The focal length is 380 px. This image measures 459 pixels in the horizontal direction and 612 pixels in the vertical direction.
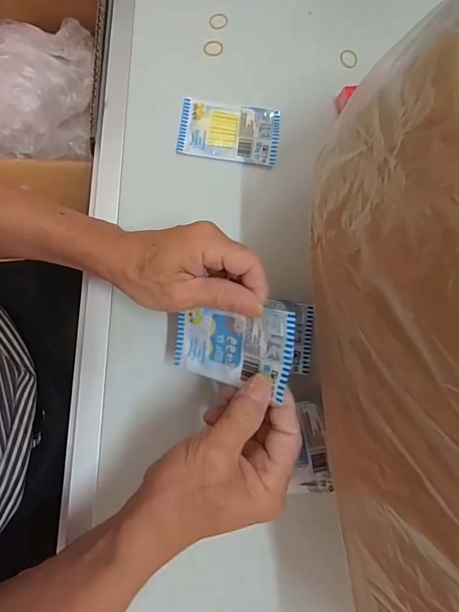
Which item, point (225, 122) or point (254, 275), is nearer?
point (254, 275)

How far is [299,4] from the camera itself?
1.396 feet

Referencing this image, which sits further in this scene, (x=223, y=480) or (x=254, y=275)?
(x=254, y=275)

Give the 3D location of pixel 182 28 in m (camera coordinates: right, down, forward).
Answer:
(-0.054, -0.318, 0.403)

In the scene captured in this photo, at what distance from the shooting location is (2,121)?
0.533 meters

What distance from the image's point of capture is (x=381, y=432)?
0.733ft

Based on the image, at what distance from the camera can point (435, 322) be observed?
0.185 meters

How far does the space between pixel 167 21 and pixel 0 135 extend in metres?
0.335

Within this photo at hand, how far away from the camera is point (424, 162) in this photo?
0.587 feet

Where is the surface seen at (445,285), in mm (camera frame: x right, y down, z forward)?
(90, -10, 176)

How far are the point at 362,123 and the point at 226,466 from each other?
22.6 centimetres

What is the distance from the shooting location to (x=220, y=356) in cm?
31.9

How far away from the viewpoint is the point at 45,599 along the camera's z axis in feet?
0.867

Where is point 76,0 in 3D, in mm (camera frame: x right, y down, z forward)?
(-230, -462, 510)

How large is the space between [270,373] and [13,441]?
0.794 ft

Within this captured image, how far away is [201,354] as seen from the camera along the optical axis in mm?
326

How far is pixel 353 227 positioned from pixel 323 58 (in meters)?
0.297

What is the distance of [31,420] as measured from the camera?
0.357 metres

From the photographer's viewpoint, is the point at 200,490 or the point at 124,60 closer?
the point at 200,490

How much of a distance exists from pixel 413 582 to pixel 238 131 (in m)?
0.375

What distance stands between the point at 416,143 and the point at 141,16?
385mm

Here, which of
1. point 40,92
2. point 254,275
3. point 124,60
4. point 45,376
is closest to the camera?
point 254,275

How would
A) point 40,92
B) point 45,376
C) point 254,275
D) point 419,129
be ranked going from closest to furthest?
point 419,129 → point 254,275 → point 45,376 → point 40,92
